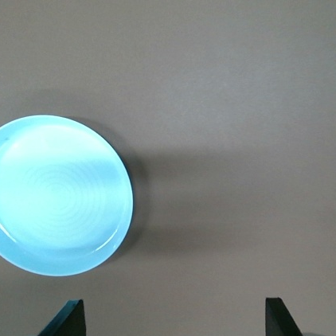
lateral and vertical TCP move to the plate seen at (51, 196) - Left: 0.156 m; up: 0.032 m.
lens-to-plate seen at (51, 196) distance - 0.358 m.
